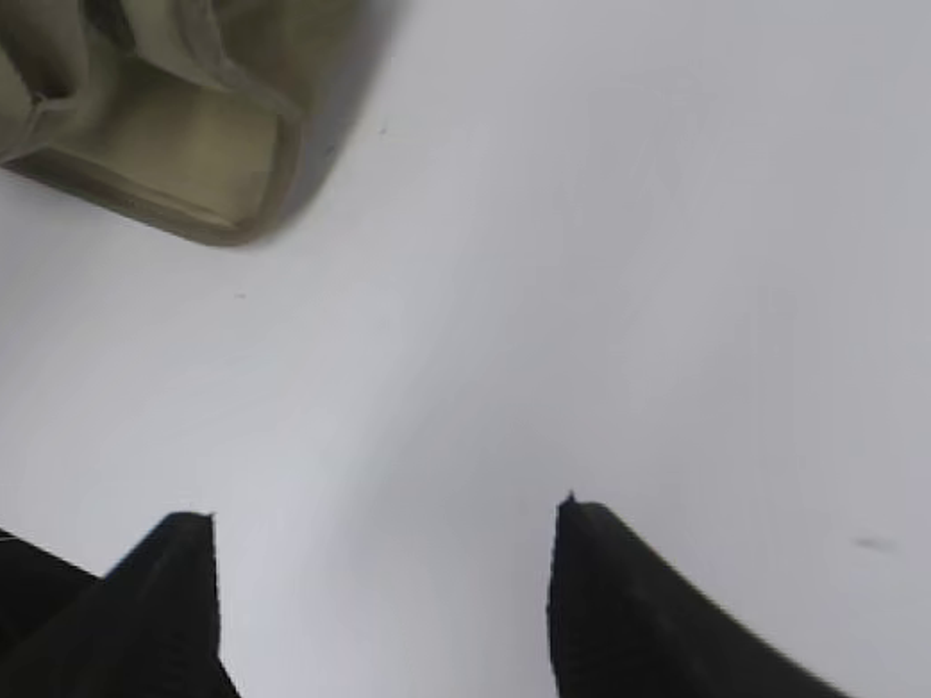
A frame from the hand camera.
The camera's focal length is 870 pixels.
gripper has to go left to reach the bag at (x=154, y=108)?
Yep
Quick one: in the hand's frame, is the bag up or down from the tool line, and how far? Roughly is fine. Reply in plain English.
Moving 3 cm up aligns it.
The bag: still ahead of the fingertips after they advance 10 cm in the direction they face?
Yep
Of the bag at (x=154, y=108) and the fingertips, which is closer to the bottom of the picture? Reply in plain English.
The fingertips are closer to the bottom edge than the bag at (x=154, y=108).
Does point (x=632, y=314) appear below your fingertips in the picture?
Nope.
